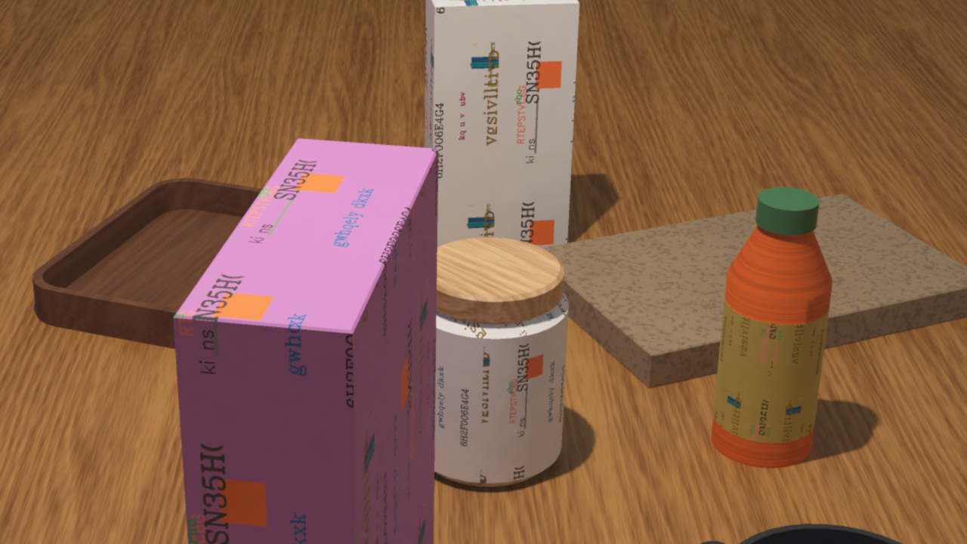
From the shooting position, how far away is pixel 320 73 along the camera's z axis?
4.540 ft

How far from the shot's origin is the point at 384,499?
23.47 inches

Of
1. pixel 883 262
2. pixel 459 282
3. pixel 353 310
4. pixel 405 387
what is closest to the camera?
pixel 353 310

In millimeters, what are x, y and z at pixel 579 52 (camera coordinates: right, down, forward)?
(85, -196, 1453)

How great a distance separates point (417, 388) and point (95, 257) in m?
0.437

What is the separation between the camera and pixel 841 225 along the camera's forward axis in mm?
1065

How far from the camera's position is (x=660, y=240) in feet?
3.402

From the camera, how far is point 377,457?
0.573m

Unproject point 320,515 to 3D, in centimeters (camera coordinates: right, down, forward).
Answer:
(-5.4, 8.1, 54.2)

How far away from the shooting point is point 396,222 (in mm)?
587

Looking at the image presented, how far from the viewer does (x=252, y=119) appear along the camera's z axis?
1279mm

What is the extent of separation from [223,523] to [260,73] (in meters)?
0.875

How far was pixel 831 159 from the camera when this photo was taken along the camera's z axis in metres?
1.232

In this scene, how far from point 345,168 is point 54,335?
1.245ft

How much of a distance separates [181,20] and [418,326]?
3.085 ft

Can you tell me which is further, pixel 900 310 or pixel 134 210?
pixel 134 210

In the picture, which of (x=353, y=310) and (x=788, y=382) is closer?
(x=353, y=310)
